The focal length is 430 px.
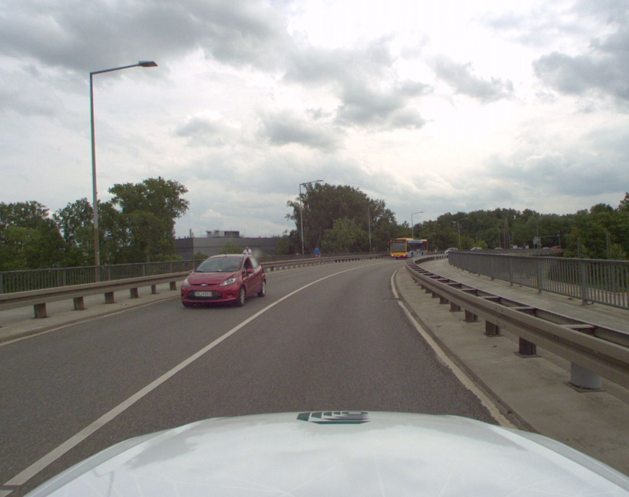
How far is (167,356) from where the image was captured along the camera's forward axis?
608 centimetres

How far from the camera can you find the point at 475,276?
1800cm

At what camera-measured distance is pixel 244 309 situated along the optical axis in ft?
36.6

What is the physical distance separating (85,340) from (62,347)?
25.1 inches

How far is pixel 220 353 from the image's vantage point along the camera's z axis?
6.36 metres

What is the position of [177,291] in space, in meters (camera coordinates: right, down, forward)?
(-4.97, 1.53, 15.95)

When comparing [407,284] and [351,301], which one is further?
[407,284]

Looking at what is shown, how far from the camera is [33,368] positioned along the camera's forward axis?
5.68 m

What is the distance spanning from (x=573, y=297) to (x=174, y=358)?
29.5 ft

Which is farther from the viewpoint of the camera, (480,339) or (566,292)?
(566,292)

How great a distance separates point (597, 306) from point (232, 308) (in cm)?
837

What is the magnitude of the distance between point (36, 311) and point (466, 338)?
29.6 feet

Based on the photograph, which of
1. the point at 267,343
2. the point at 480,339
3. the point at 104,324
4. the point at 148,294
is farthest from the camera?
the point at 148,294

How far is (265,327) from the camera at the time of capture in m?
8.44

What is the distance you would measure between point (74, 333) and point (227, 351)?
360cm

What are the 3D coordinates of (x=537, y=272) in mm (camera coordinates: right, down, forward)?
(6157, 668, 11757)

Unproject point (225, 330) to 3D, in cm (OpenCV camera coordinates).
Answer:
(-163, 150, 811)

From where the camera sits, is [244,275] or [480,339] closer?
[480,339]

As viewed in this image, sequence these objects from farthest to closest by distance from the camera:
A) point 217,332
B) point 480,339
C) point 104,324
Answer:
point 104,324, point 217,332, point 480,339

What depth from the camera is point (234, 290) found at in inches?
478

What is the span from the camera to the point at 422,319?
8.93 meters

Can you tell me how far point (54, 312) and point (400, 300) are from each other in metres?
8.93

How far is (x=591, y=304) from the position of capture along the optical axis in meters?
8.93
